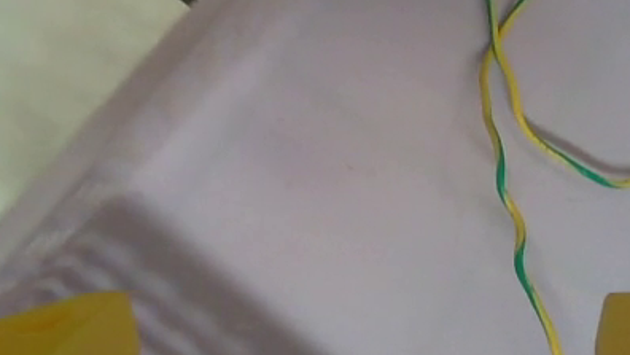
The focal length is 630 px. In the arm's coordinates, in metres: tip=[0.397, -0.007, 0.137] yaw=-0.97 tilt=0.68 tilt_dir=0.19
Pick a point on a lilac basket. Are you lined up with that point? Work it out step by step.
Lilac basket: pixel (298, 185)
Where the gripper would land if lowered straight down: (252, 249)
Offset right in the image: about 0.016 m
Offset up in the image: about 0.021 m
Image right, in the arm's axes = (cos(yaw), sin(yaw)) = (cos(-0.97), sin(-0.97)) = (0.565, -0.825)
Image up, in the arm's axes = (-sin(yaw), cos(yaw)) = (0.825, 0.565)
Move = offset right * image right + offset up * image up = 0.016 * (0.565, -0.825) + 0.021 * (0.825, 0.565) = (0.026, -0.001) m
Goal = tip + move = (0.397, -0.007) + (0.026, -0.001) = (0.423, -0.008) m
Distance to move = sqrt(0.026^2 + (-0.001)^2) = 0.026 m
Lined up (within 0.02 m)? 0.026 >= 0.02, so no
